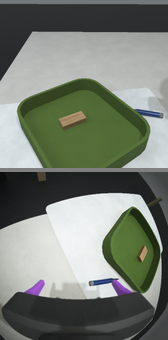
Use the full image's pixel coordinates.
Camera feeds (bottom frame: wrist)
Right now, the block at (142, 254) is 27.7 centimetres from the gripper tips.
The gap from the gripper tips to the marker at (101, 281) is around 11.5 centimetres.
The camera is separated from the tray at (130, 248) by 24.6 centimetres.
To center the tray at (130, 248) on the tool axis, the gripper moves 18.8 centimetres right and 3.2 centimetres up.
